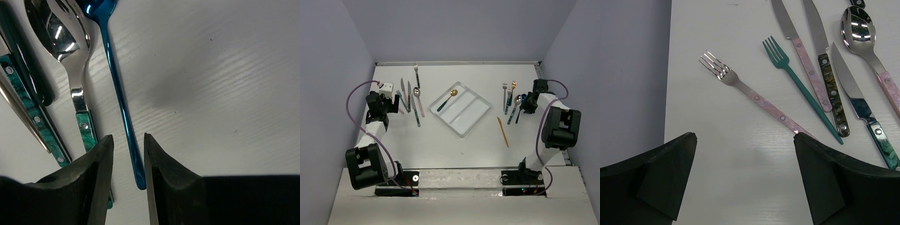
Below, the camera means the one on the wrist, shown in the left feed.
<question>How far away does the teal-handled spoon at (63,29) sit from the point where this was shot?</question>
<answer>~13.8cm</answer>
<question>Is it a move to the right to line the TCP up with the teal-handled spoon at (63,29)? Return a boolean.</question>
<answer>false</answer>
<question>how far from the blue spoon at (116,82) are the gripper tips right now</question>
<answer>~4.5cm</answer>
